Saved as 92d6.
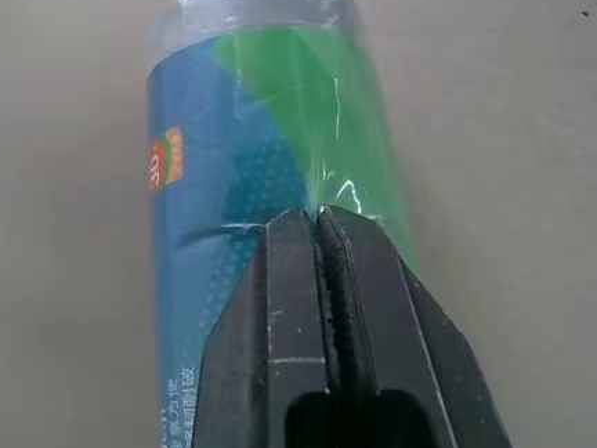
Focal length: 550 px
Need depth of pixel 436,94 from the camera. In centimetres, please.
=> 13.8 cm
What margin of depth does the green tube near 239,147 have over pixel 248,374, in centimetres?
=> 4.9 cm
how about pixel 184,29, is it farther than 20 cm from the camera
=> no
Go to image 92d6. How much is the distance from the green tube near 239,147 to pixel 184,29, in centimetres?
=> 3.5 cm
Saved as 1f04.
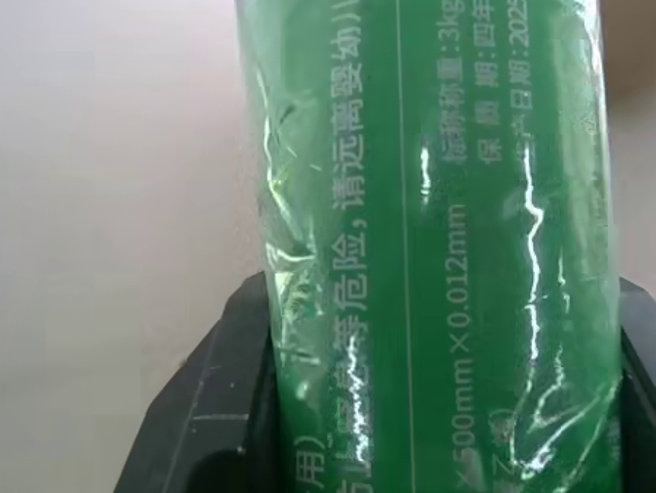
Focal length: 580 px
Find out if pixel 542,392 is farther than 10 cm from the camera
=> no
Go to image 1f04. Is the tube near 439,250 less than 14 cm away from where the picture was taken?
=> yes
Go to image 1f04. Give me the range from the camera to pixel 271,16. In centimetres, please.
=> 6.7 cm
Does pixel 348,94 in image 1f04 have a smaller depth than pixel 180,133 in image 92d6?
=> yes
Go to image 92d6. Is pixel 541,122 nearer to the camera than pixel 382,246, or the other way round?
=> pixel 382,246
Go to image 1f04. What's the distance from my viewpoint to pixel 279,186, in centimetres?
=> 6.6 cm
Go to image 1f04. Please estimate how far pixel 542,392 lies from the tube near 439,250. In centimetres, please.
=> 1.8 cm
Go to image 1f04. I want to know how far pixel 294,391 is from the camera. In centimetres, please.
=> 6.3 cm
